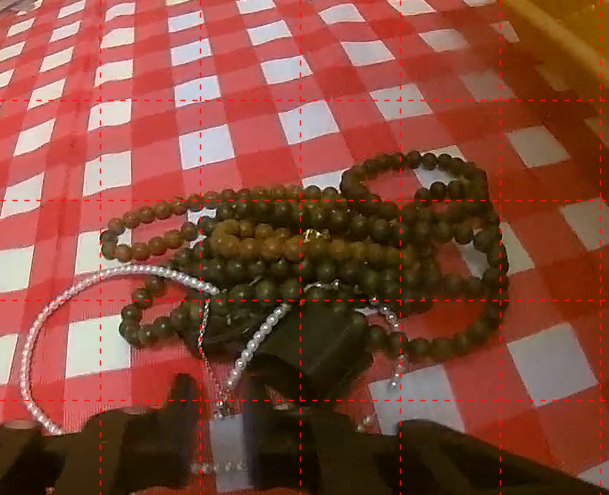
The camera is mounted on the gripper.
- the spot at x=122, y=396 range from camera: 7.1 in
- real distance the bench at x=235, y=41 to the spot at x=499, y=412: 11.3 in
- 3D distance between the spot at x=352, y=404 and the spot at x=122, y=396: 3.2 in
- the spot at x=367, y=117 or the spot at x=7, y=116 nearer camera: The spot at x=367, y=117
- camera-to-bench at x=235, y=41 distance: 13.5 in
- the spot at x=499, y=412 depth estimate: 6.4 in
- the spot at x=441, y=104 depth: 10.8 in
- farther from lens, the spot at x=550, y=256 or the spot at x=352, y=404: The spot at x=550, y=256
